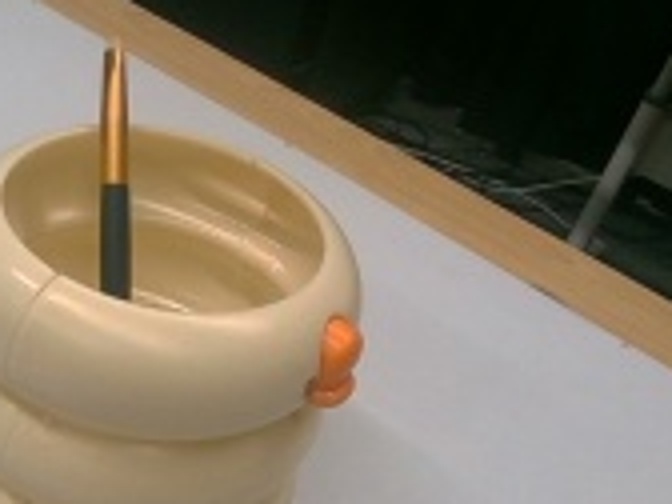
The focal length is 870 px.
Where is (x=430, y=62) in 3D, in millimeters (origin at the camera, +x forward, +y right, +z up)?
(2228, 229, 470)

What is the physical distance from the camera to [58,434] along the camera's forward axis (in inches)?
7.48

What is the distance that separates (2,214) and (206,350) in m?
0.056

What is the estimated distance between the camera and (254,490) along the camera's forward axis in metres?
0.211

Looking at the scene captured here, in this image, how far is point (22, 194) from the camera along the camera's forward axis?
0.217m

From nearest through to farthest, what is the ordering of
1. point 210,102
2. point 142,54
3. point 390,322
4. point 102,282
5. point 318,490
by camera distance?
point 102,282
point 318,490
point 390,322
point 210,102
point 142,54

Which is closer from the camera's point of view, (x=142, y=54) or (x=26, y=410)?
(x=26, y=410)

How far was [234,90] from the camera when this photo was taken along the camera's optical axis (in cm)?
56.0

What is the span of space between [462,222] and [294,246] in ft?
0.901

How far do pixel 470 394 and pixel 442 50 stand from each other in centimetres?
194.2

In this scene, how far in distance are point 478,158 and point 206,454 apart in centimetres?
202.9

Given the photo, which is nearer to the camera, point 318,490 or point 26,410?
point 26,410

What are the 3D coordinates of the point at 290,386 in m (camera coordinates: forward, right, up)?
(0.194, -0.011, -0.030)

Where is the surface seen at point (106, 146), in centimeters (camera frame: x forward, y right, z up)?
(22.5, -6.0, 2.7)

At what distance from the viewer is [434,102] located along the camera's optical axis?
7.419 feet

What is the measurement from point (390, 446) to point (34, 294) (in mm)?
169

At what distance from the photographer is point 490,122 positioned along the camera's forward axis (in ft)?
7.286

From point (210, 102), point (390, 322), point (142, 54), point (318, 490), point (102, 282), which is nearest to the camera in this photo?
point (102, 282)

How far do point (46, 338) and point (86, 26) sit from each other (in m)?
0.443

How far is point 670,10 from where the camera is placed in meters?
1.929

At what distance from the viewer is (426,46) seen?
220.9cm

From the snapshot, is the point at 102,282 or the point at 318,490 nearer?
the point at 102,282

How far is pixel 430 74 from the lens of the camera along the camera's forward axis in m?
2.241
